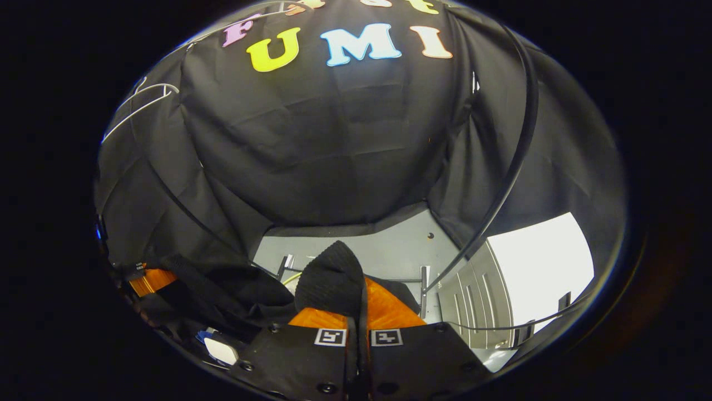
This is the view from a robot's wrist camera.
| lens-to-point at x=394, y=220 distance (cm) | 111.9 |
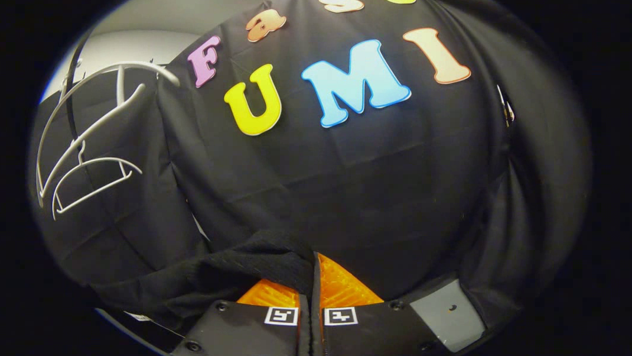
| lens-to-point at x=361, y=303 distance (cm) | 7.5 |
